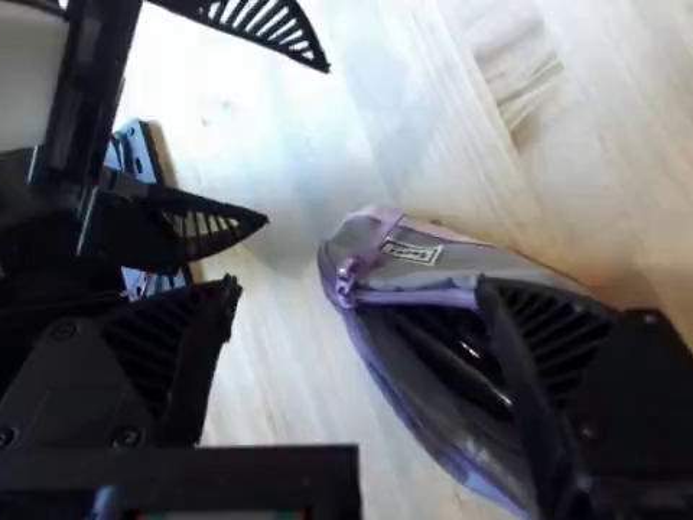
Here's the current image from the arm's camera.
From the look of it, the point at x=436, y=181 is 36.2 centimeters from the camera.
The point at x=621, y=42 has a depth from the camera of 30.9 centimeters.
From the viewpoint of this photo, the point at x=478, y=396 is 28.8 centimeters away.
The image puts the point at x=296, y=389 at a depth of 41.5 centimeters.
